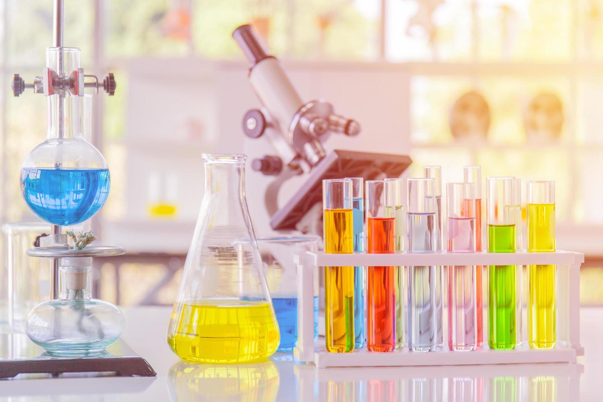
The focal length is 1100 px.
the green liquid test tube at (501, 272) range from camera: 30.9 in
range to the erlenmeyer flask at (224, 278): 30.7 in
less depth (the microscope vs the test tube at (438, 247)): The test tube
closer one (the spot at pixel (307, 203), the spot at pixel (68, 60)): The spot at pixel (68, 60)
